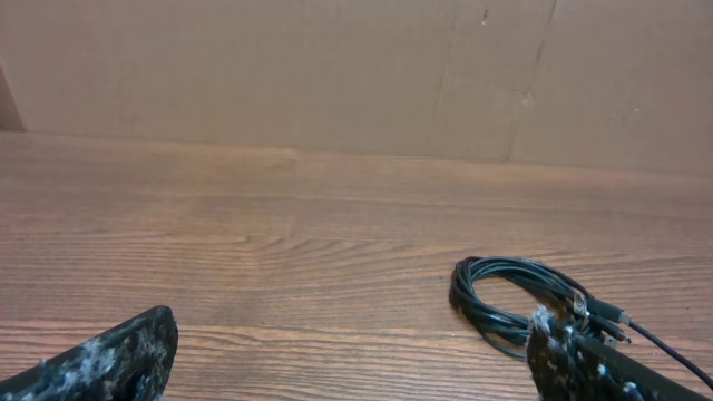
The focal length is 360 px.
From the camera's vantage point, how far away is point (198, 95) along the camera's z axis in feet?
1.833

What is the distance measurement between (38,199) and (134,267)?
201 mm

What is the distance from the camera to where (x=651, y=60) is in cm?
57.0

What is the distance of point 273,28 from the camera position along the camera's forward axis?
520 millimetres

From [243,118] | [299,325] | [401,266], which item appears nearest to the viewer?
[299,325]

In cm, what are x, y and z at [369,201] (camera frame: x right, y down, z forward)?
(1.5, -0.1, 48.3)

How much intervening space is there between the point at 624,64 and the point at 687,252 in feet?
1.026

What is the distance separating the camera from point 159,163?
0.536 meters

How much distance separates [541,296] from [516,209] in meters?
0.169

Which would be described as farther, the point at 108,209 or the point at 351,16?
the point at 351,16

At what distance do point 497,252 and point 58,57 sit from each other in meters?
0.661

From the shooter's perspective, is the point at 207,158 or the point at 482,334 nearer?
the point at 482,334

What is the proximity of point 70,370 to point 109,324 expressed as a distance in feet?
0.913

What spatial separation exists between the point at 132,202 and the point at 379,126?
37.2 centimetres

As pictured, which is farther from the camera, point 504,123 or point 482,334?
point 504,123

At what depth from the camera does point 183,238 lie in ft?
1.271

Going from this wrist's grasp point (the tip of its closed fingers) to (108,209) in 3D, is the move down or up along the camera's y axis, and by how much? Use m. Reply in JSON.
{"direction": "up", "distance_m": 0.024}

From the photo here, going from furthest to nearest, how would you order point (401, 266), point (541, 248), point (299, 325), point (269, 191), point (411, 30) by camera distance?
point (411, 30) > point (269, 191) > point (541, 248) > point (401, 266) > point (299, 325)

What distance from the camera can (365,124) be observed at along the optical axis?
59.6 centimetres

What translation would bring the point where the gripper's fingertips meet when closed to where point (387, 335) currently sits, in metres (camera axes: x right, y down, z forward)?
(0.025, 0.077, 0.203)

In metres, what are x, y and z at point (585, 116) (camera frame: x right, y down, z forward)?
(0.387, -0.145, 0.609)

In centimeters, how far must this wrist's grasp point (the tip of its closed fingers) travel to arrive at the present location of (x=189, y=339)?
23.9

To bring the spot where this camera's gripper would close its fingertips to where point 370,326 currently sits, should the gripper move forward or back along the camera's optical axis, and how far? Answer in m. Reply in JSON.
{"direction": "forward", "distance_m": 0.209}

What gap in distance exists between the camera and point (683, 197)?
567 millimetres

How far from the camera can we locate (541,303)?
1.116 feet

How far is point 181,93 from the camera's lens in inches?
21.90

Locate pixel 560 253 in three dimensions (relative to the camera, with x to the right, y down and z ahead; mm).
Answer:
(233, 59, 413)
